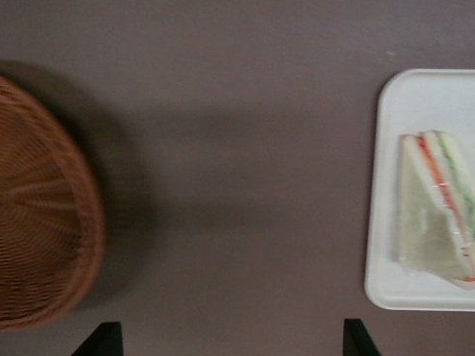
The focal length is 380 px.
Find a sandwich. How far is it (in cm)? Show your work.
Pixel: (445, 239)
Edges: (405, 136), (457, 280)
Apparent size = sqrt((457 - 405)^2 + (280 - 136)^2) = 153 px
Physical size ≈ 16.0 cm
Distance = focal length * physical size / apparent size = 380 * 16.0 / 153 = 39.7 cm
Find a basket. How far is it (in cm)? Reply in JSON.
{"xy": [39, 231], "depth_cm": 42.3}
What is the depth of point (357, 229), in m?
0.423
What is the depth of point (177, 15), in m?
0.360
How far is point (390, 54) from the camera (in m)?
0.363
